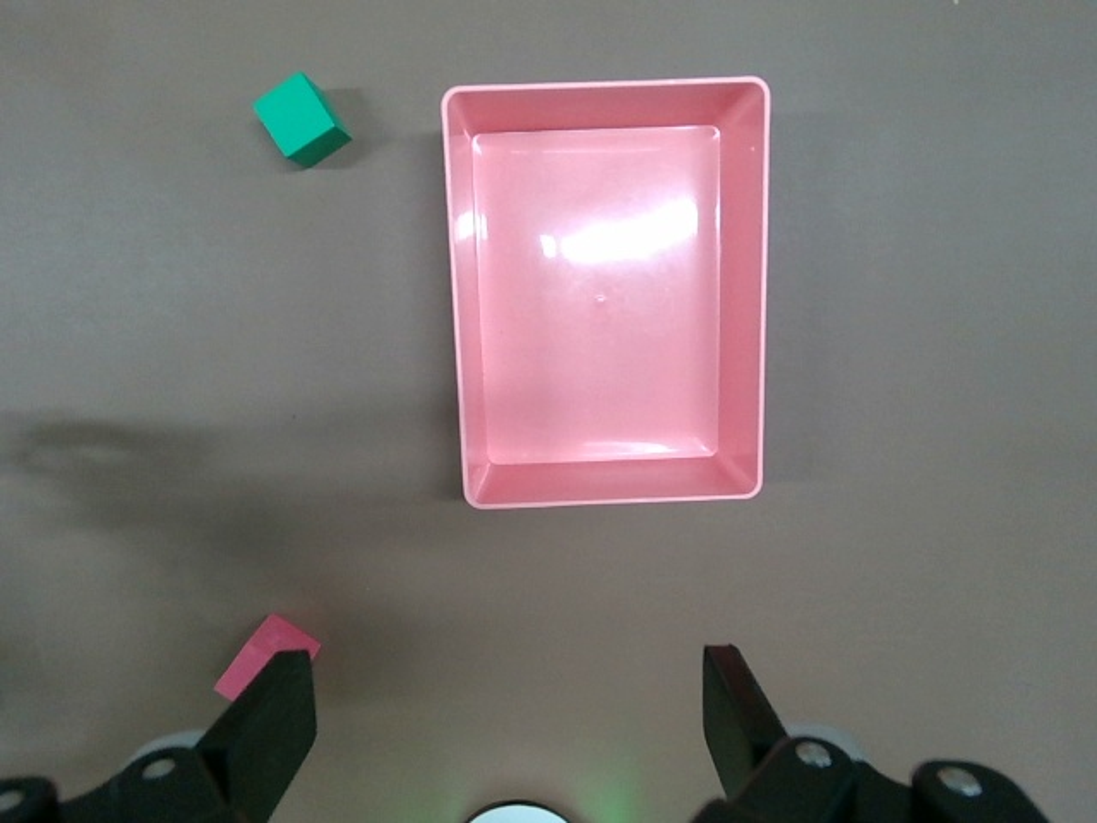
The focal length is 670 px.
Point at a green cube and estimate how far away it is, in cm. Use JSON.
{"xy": [302, 124], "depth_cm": 52.6}
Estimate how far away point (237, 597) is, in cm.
65.2
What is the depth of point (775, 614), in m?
0.660
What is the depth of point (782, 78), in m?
0.567
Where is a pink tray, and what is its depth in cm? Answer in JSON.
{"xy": [607, 201], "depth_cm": 58.4}
